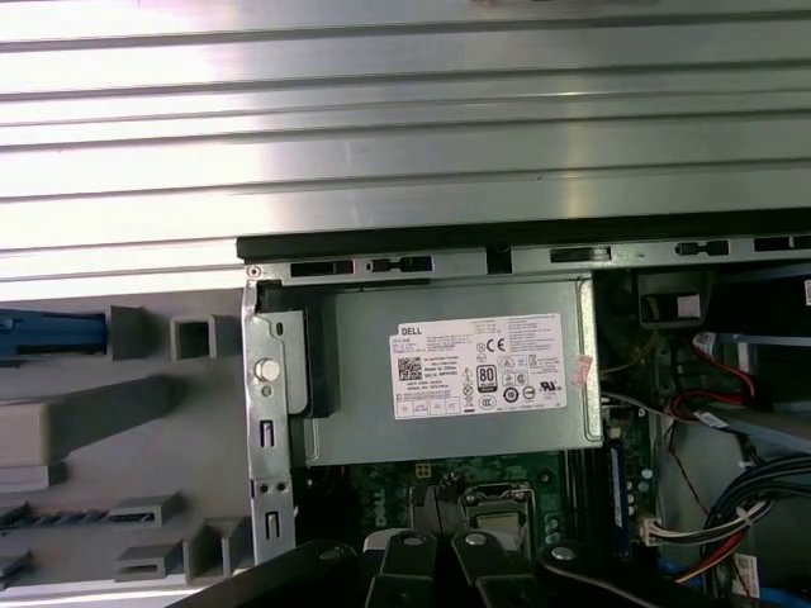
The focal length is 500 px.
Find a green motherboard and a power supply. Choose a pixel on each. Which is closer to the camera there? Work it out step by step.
Green motherboard: pixel (387, 483), depth ≈ 36.0 cm
Power supply: pixel (444, 379), depth ≈ 22.4 cm
Compare the depths: 22.4 < 36.0
Closer to the camera: power supply
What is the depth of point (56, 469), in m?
0.359
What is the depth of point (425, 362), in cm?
22.3
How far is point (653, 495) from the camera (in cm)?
36.5
